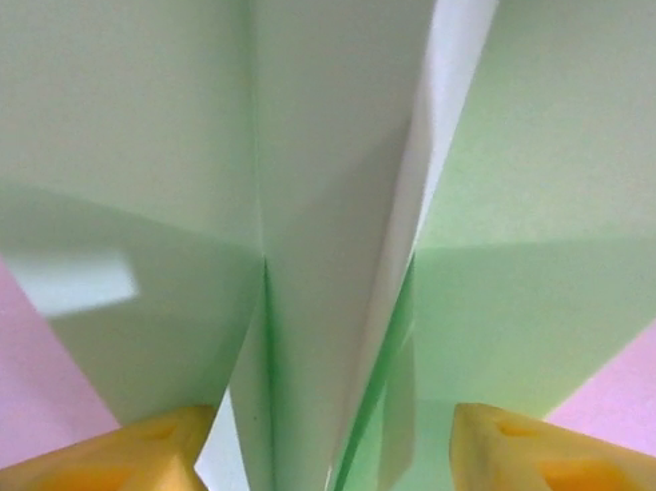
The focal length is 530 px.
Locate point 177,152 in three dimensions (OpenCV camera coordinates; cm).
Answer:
(-2.8, -1.7, 9.6)

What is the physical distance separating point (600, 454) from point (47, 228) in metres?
0.100

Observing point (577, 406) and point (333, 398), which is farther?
point (577, 406)

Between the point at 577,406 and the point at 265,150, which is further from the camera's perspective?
the point at 577,406

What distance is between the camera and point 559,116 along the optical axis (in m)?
0.101

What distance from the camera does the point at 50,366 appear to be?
0.110m

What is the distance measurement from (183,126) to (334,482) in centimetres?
7.4

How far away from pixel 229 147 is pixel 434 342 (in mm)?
57

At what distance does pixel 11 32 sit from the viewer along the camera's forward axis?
0.089 m

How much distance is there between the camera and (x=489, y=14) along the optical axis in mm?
93

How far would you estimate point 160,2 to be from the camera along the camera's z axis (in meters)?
0.088

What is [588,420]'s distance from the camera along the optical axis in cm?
12.2

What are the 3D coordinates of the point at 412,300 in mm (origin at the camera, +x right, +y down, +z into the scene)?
(17, 11, 106)

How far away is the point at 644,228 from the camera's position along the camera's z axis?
109mm

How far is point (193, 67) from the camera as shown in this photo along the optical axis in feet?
0.301

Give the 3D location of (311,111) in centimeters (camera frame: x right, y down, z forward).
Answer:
(-0.3, -2.4, 9.3)

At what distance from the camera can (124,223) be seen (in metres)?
0.098

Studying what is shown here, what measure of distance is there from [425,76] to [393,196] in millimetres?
22

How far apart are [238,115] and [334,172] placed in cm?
2.0
